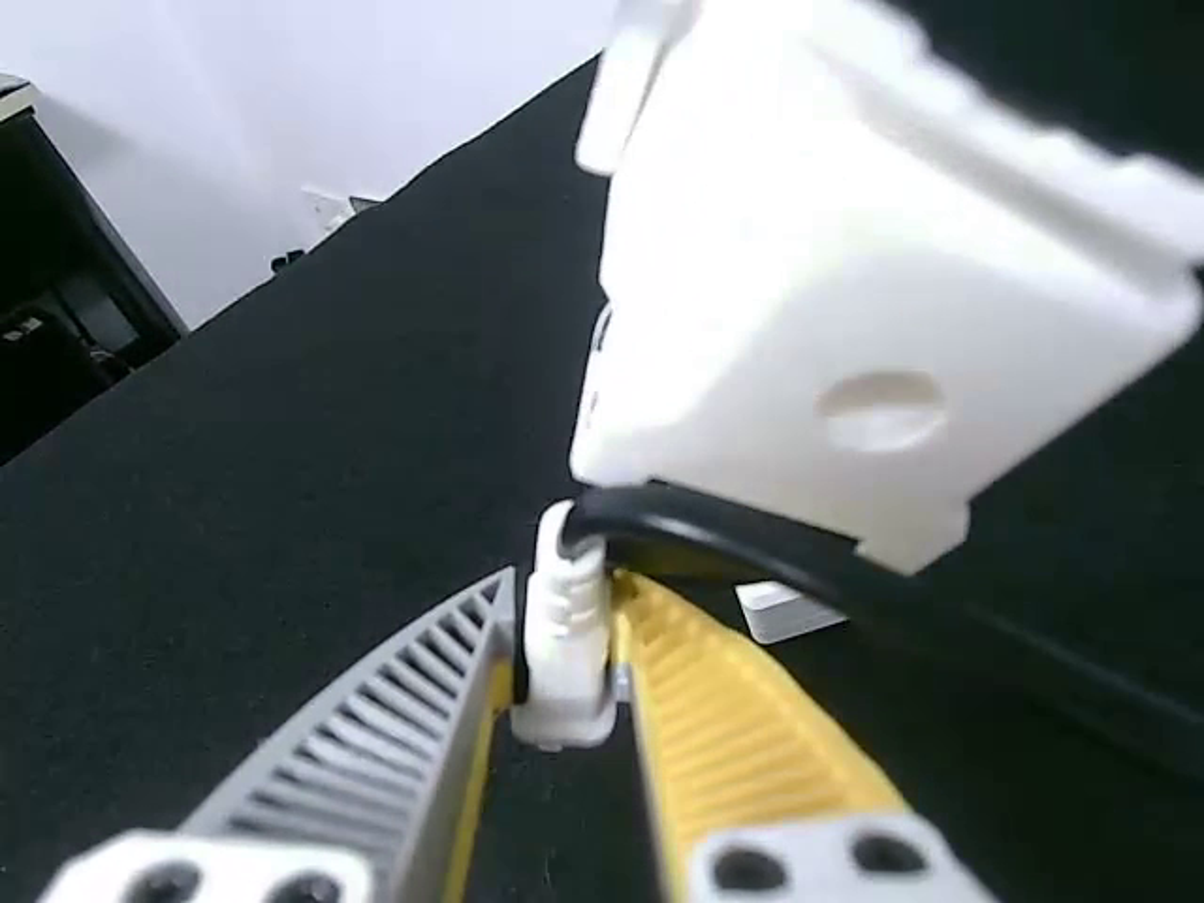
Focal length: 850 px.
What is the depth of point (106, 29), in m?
1.245
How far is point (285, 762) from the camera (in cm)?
8.5
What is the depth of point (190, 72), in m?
1.322
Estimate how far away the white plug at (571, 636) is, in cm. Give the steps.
Real span ≈ 3.0 cm
Edge pixels: (559, 747), (583, 542)
Apparent span = √((583 − 559)² + (747 − 542)²) = 206 px
Depth = focal length × real span ÷ apparent span = 850 × 3.0 ÷ 206 = 12.4 cm
